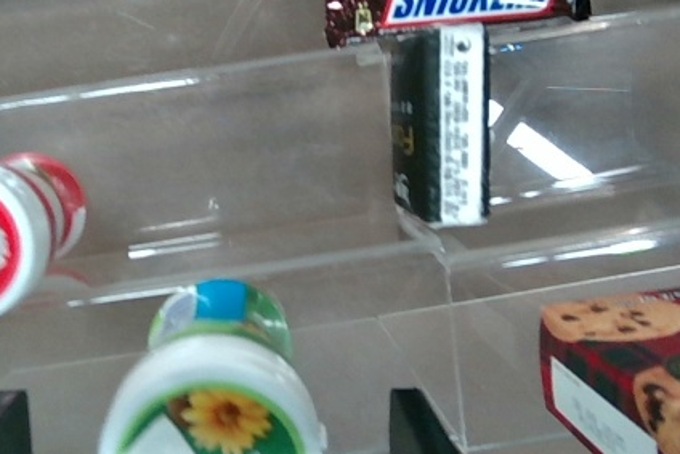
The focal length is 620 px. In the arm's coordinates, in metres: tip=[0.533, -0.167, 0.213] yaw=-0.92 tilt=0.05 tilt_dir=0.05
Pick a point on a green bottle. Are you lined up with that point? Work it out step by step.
Green bottle: pixel (212, 441)
Spot straight below the gripper: (212, 396)
Error right in the image ≈ 0.000 m
Error up in the image ≈ -0.006 m
Image right, in the arm's axes = (cos(yaw), sin(yaw)) = (cos(-0.92), sin(-0.92)) = (0.606, -0.796)
Image up, in the arm's axes = (-sin(yaw), cos(yaw)) = (0.796, 0.606)
Move = error right × image right + error up × image up = 0.000 × (0.606, -0.796) + (-0.006) × (0.796, 0.606) = (-0.005, -0.004) m
New position = tip + move = (0.533, -0.167) + (-0.005, -0.004) = (0.528, -0.171) m
Distance to move = √((-0.005)² + (-0.004)²) = 0.006 m
Lined up (within 0.02 m)? 0.006 < 0.02, so yes
